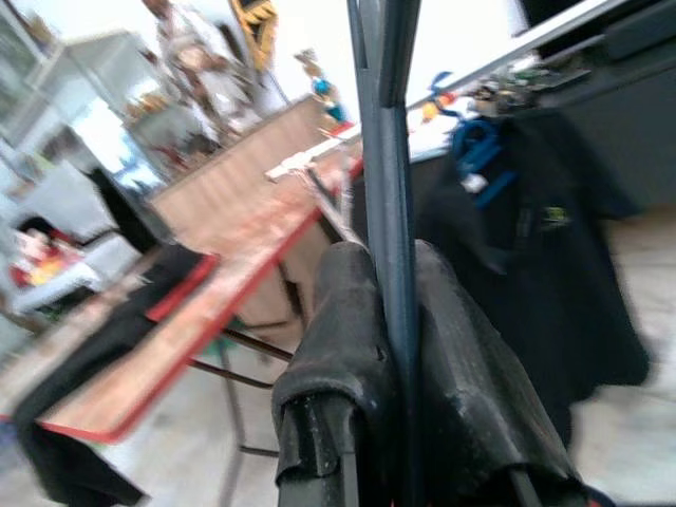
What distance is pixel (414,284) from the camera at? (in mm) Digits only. 69
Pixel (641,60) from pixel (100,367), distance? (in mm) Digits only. 1122
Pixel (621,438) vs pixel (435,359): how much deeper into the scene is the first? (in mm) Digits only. 796
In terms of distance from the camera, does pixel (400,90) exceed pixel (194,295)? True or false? false
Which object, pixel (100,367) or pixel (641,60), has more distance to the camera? pixel (641,60)
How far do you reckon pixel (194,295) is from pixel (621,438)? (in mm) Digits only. 886
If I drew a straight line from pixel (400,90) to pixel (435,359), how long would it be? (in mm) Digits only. 42
